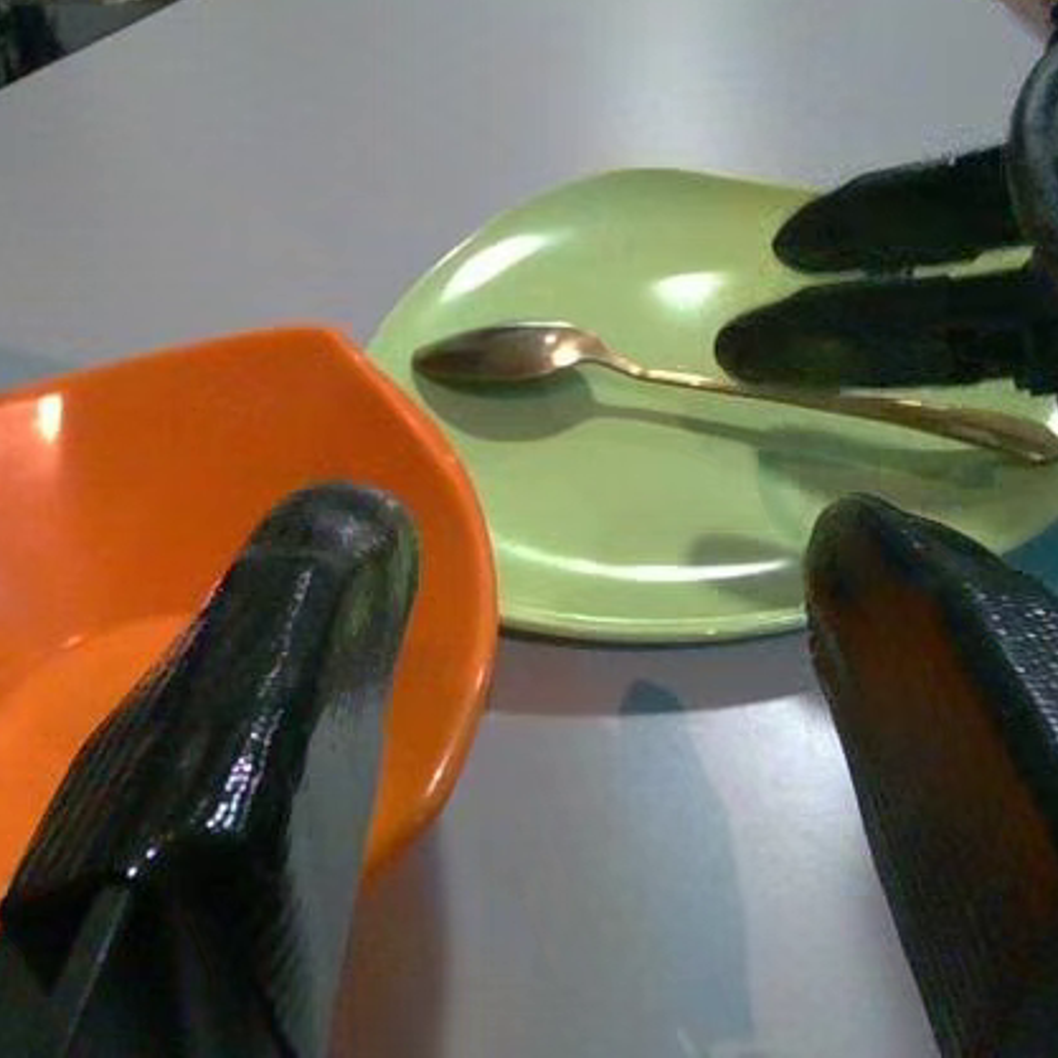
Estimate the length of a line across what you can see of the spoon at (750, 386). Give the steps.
Real size ~ 17.4 cm
Edges: (430, 342), (1046, 427)
Apparent size = sqrt((1046 - 430)**2 + (427 - 342)**2) = 622 px
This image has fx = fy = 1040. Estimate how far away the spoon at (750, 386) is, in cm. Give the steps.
Depth = focal length * real size / apparent size = 1040 * 17.4 / 622 = 29.1 cm
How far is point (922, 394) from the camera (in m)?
0.27
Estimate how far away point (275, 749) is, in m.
0.06
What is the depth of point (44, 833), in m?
0.06
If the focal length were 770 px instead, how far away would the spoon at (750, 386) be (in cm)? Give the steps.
Depth = focal length * real size / apparent size = 770 * 17.4 / 622 = 21.5 cm
